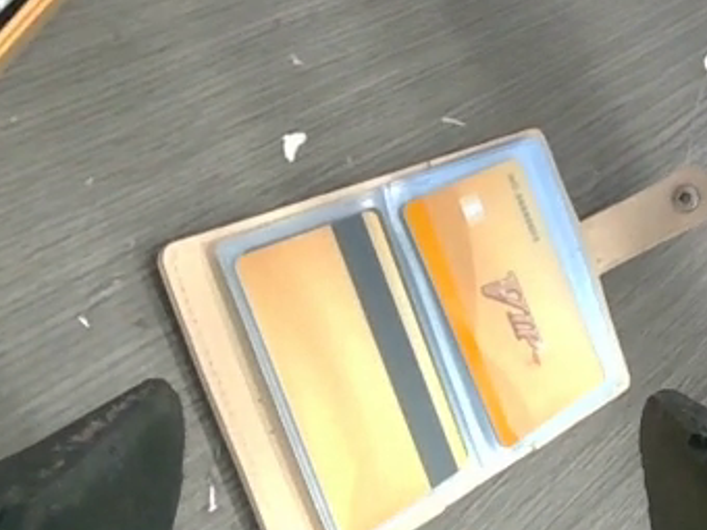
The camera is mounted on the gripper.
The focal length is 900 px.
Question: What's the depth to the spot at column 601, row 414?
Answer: 325 millimeters.

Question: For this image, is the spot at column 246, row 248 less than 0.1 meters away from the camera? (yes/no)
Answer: No.

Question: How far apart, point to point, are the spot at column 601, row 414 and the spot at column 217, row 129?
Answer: 172 millimeters.

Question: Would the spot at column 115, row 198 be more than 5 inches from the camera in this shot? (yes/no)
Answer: Yes.

